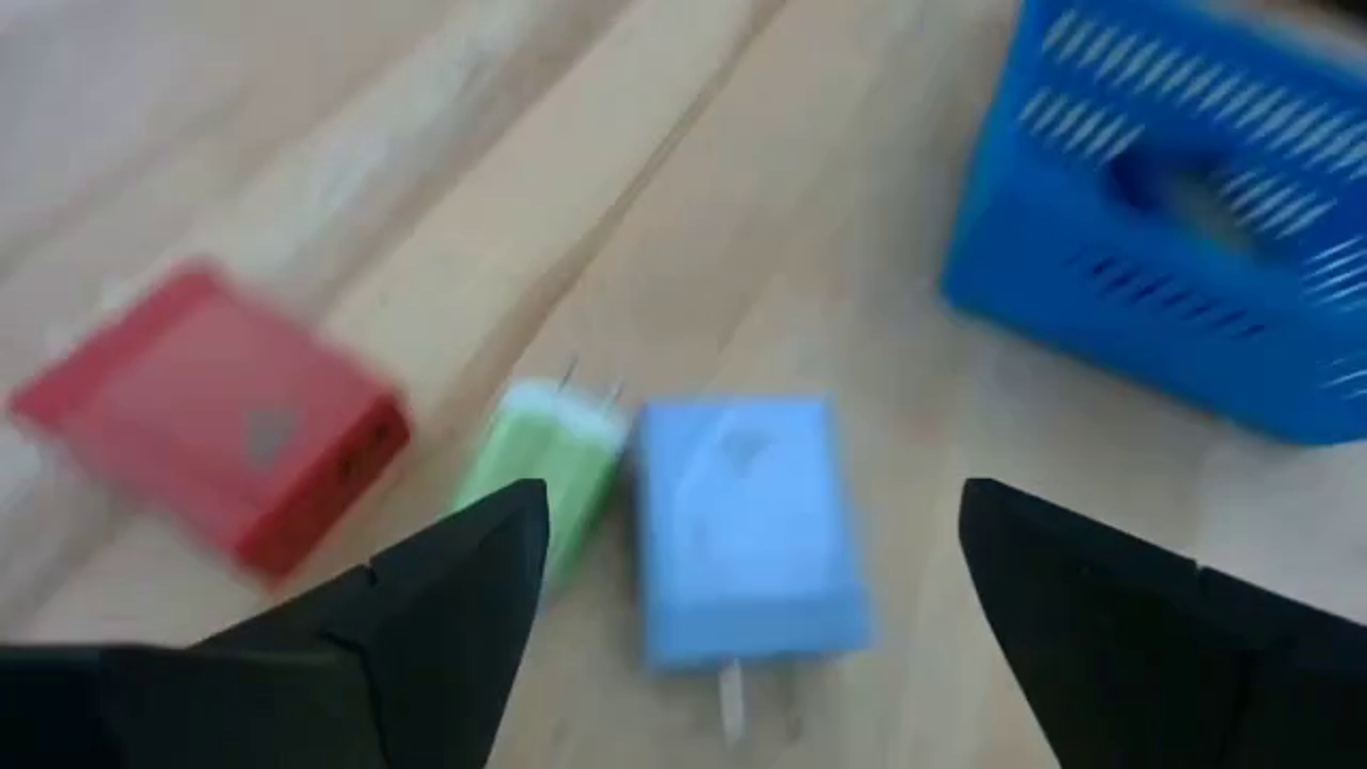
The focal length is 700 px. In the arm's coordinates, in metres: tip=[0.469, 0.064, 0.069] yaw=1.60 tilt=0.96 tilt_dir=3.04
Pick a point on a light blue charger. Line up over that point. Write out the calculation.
Light blue charger: pixel (746, 524)
Where the gripper would land: (711, 573)
Gap right in the picture ~ 0.007 m
Gap up in the picture ~ 0.011 m
Picture right, in the arm's axes = (cos(yaw), sin(yaw)) = (cos(1.60), sin(1.60)) = (-0.029, 1.000)
Picture up, in the arm's axes = (-sin(yaw), cos(yaw)) = (-1.000, -0.029)
Move = gap right * picture right + gap up * picture up = 0.007 * (-0.029, 1.000) + 0.011 * (-1.000, -0.029) = (-0.011, 0.007) m
Goal = tip + move = (0.469, 0.064) + (-0.011, 0.007) = (0.458, 0.071) m
Length of the move = sqrt((-0.011)**2 + 0.007**2) = 0.013 m
Lined up already (within 0.02 m)? 0.013 < 0.02, so yes
